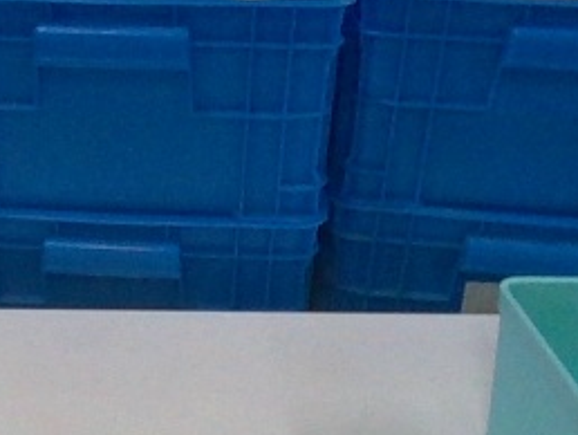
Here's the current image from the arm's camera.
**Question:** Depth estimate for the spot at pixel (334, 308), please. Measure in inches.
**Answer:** 30.2 inches

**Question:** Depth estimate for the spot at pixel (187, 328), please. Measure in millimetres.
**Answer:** 624 millimetres

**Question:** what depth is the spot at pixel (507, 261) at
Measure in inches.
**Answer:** 28.4 inches

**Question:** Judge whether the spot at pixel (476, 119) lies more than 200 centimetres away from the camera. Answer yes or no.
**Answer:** no

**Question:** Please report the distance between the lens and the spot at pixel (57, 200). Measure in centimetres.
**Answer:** 66.4 centimetres

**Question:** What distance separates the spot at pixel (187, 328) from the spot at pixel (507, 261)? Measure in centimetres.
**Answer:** 25.7 centimetres

